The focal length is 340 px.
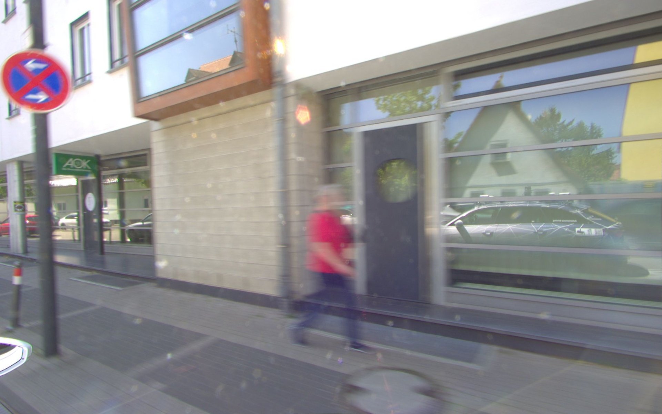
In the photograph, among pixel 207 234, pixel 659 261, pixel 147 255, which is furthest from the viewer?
pixel 147 255

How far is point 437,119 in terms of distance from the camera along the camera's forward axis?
414 cm

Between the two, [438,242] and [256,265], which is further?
[256,265]

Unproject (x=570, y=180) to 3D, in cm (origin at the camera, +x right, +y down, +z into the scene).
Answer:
(258, -34, 365)

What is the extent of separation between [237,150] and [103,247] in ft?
24.6

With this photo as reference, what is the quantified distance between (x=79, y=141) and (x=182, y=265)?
5009 mm

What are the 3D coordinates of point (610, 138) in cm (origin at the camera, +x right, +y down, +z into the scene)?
(268, -69, 325)

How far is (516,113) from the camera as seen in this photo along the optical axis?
388 cm

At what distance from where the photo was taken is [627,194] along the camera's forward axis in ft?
11.1

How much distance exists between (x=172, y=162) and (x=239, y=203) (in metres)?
1.83

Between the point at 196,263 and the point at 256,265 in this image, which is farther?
the point at 196,263

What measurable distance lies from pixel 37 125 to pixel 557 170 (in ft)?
39.3

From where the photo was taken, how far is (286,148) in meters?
4.49

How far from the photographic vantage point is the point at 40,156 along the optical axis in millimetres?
10855

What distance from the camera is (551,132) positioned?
12.2ft

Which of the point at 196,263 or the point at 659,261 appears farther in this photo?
the point at 196,263

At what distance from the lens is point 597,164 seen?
3499mm

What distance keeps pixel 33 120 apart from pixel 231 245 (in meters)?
8.42

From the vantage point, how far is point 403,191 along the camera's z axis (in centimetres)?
465

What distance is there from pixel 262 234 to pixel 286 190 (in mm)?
789

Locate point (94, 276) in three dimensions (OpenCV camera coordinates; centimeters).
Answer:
(-505, 130, 721)

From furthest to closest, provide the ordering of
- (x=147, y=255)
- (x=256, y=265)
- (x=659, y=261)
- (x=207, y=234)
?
(x=147, y=255), (x=207, y=234), (x=256, y=265), (x=659, y=261)

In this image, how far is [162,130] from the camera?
6.13 meters
